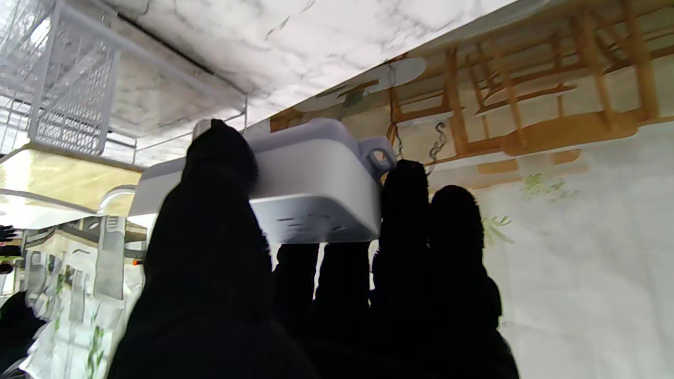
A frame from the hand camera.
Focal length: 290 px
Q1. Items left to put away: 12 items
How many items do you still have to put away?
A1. 12 items

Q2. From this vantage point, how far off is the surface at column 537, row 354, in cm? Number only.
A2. 41

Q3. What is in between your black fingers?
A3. A pale grey-white, boxy object is between your black fingers.

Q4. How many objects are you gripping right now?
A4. You are gripping one object.

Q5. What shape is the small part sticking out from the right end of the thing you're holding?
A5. a loop

